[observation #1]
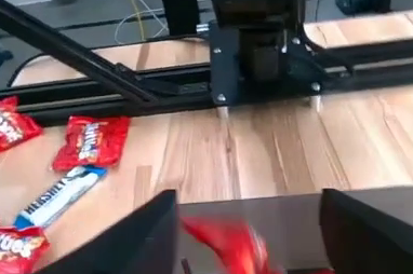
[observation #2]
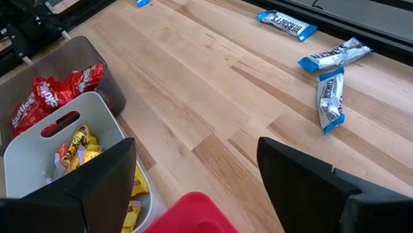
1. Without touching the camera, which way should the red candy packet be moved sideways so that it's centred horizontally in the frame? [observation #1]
right
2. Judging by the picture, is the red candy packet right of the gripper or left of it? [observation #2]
left
